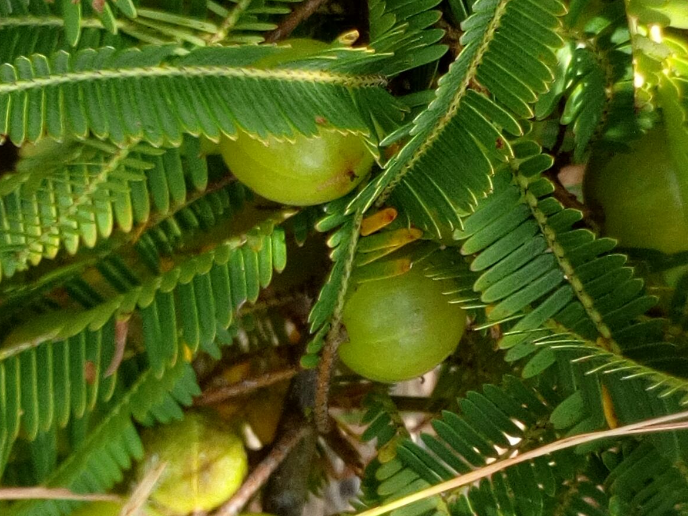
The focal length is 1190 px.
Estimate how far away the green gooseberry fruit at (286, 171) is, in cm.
17.5
